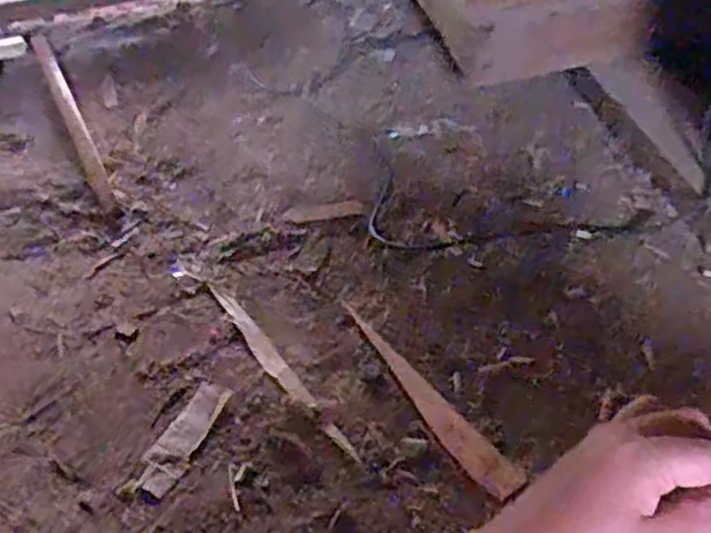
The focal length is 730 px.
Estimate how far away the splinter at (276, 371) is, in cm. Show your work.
Opposite edges: (212, 283), (344, 451)
Actual size ≈ 26.6 cm
Size in the image = sqrt((344 - 212)^2 + (451 - 283)^2) = 214 px
Depth = focal length * actual size / size in the image = 730 * 26.6 / 214 = 90.7 cm
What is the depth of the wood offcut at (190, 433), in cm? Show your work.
Opposite edges: (225, 388), (142, 491)
Actual size ≈ 15.3 cm
Size in the image = sqrt((225 - 142)^2 + (491 - 388)^2) = 132 px
Depth = focal length * actual size / size in the image = 730 * 15.3 / 132 = 84.6 cm
